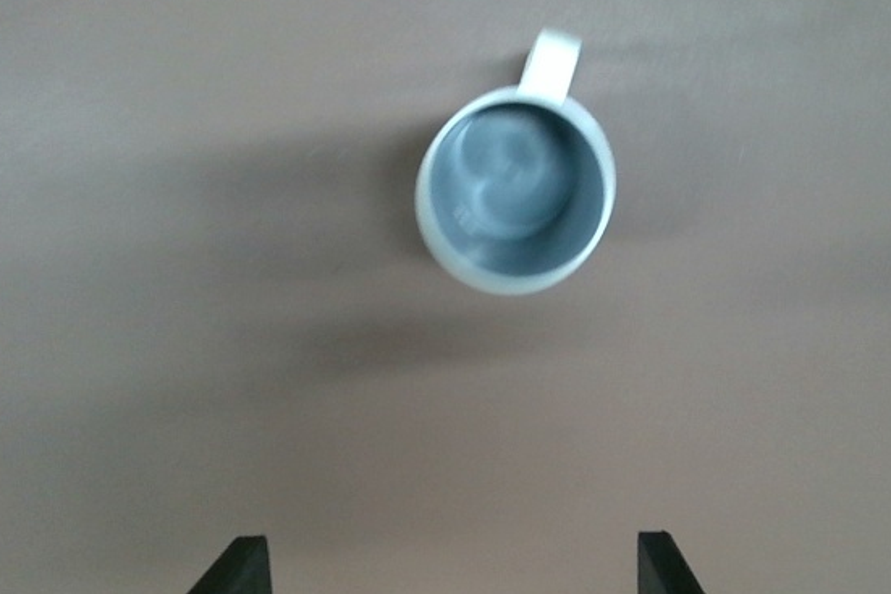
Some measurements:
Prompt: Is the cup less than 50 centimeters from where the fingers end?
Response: Yes

